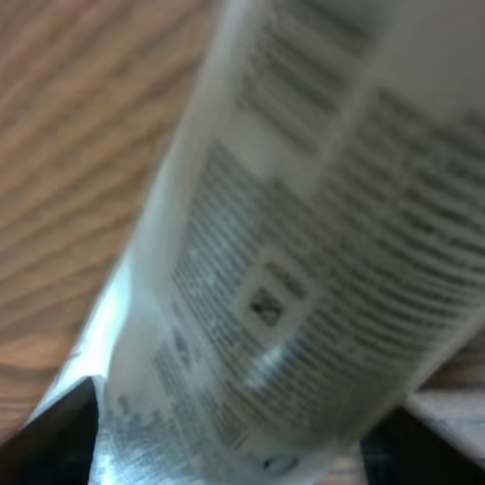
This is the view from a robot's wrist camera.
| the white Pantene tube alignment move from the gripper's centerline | right by 0.03 m, up by 0.06 m |
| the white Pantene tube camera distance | 0.06 m |
